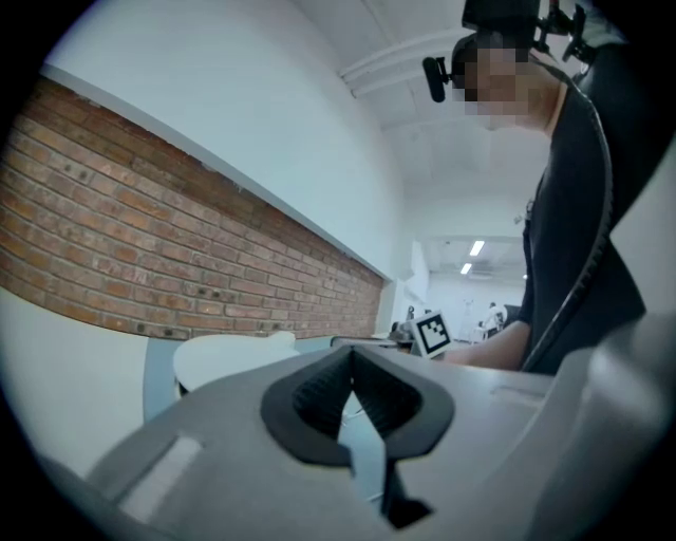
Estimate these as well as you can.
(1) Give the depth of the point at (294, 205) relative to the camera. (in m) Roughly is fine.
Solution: 0.69 m
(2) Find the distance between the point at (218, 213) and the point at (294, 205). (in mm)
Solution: 331 mm
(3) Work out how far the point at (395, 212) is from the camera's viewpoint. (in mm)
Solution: 1955 mm
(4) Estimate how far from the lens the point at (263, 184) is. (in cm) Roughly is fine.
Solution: 56 cm
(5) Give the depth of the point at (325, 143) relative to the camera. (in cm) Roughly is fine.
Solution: 82 cm
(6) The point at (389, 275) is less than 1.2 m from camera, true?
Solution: No
